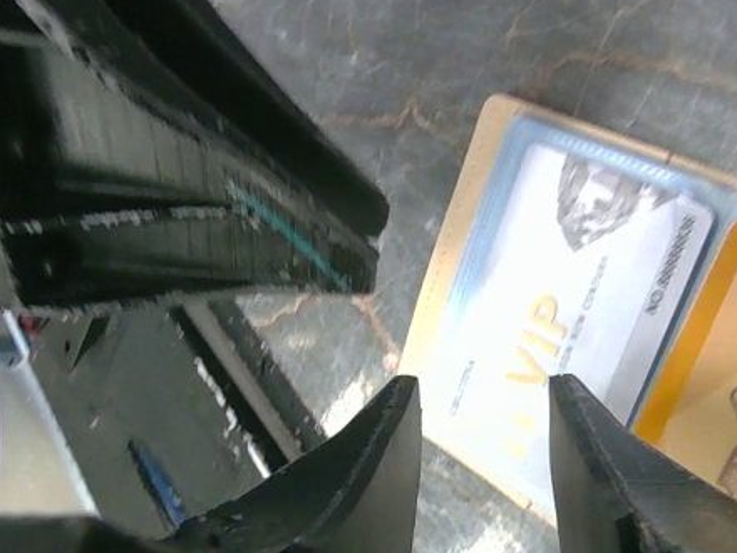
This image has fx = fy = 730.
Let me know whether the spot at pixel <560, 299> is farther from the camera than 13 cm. yes
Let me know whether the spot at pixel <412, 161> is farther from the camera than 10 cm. yes
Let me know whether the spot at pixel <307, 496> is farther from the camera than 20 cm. no
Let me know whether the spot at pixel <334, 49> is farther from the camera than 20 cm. yes
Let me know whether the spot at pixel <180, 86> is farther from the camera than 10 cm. yes
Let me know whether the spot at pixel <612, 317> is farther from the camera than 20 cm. no
